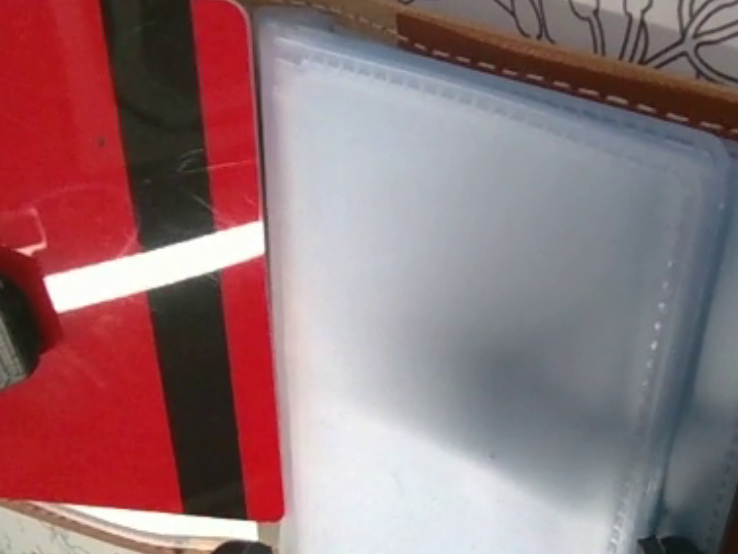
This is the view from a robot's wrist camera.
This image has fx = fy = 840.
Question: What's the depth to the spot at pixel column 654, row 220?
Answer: 7.4 centimeters

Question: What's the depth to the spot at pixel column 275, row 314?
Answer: 11.8 centimeters

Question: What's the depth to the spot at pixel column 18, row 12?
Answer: 10.6 centimeters

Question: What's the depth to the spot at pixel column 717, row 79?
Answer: 7.4 centimeters

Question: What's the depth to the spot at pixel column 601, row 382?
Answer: 8.4 centimeters

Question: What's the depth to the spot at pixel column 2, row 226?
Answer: 12.1 centimeters

